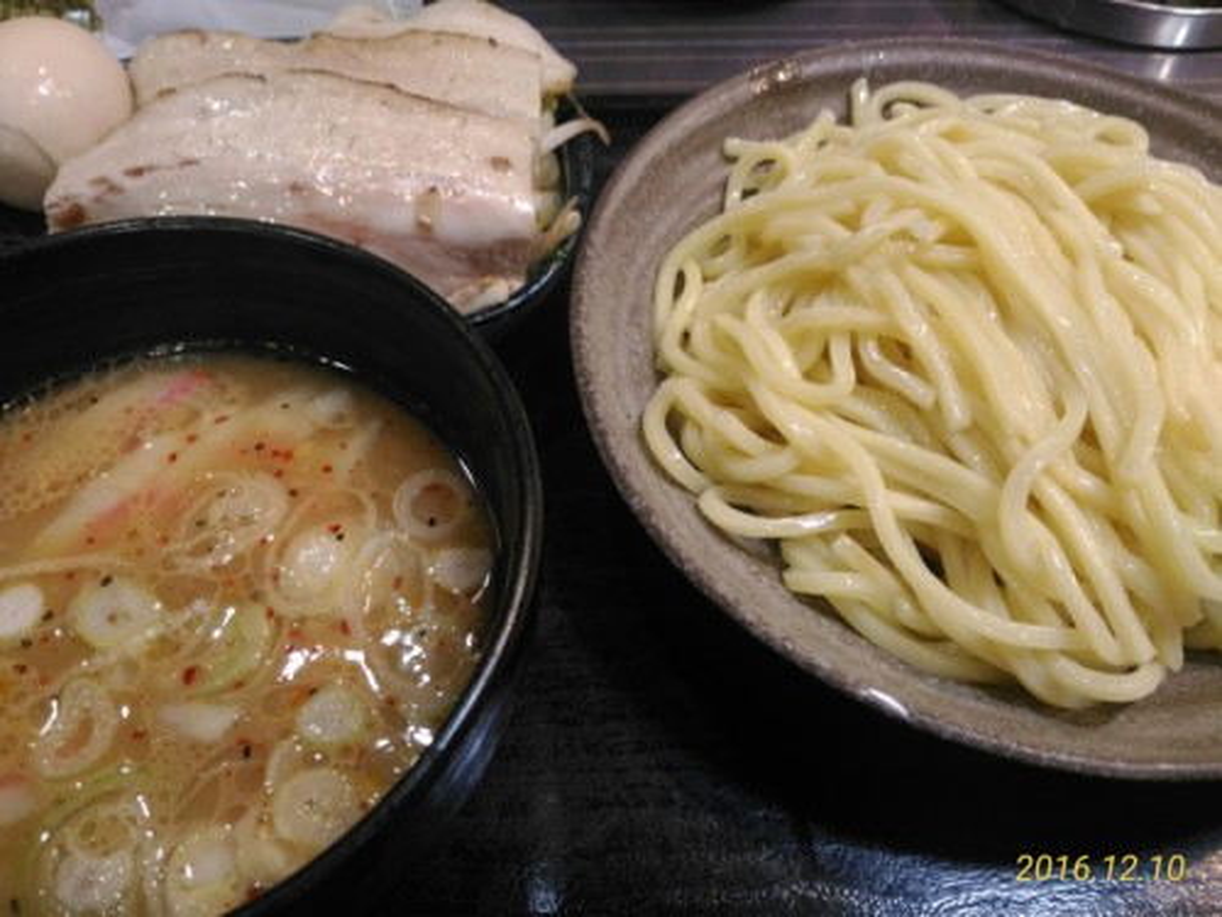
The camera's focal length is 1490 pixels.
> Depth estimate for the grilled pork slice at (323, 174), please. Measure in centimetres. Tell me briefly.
It's 43.0 cm away.
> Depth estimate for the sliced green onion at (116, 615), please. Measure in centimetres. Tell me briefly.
It's 31.8 cm away.
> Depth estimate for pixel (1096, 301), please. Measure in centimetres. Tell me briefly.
It's 37.8 cm away.
